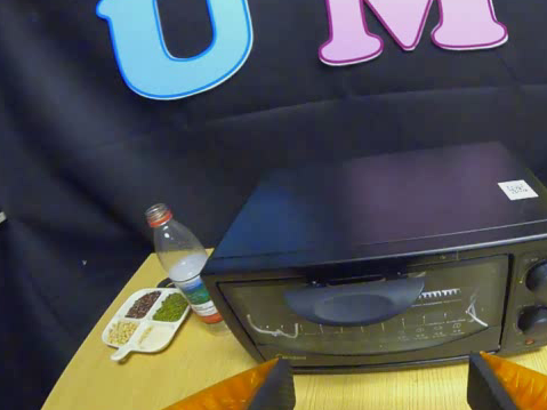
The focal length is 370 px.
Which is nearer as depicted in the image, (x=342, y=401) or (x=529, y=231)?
(x=529, y=231)

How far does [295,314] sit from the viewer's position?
1.054ft

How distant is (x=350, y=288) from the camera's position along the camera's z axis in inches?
11.32

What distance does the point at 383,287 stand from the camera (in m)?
0.279

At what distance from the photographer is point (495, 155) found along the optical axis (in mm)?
393

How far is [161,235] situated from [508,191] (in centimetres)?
41.0

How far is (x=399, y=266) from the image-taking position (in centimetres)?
26.8

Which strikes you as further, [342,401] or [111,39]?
[111,39]

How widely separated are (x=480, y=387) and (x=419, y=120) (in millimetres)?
656

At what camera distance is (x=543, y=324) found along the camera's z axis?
236 millimetres

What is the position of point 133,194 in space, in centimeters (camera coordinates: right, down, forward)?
(-34.4, -2.6, 84.2)

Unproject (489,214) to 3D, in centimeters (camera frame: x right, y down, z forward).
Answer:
(18.2, 1.0, 27.6)

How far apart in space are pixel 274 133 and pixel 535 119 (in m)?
0.552

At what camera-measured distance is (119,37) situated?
662mm

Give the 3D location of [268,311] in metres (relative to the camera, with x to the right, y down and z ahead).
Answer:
(-0.008, 0.110, 0.326)

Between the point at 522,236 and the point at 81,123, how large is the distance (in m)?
0.865

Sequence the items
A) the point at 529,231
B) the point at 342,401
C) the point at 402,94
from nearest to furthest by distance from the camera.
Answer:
the point at 529,231 → the point at 342,401 → the point at 402,94

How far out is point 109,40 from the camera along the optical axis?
67.1 centimetres

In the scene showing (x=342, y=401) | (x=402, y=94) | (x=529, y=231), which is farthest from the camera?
(x=402, y=94)

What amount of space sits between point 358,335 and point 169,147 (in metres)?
0.619

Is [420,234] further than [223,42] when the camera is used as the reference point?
No

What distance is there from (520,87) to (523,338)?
59.5 centimetres

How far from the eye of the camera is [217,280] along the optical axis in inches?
12.67
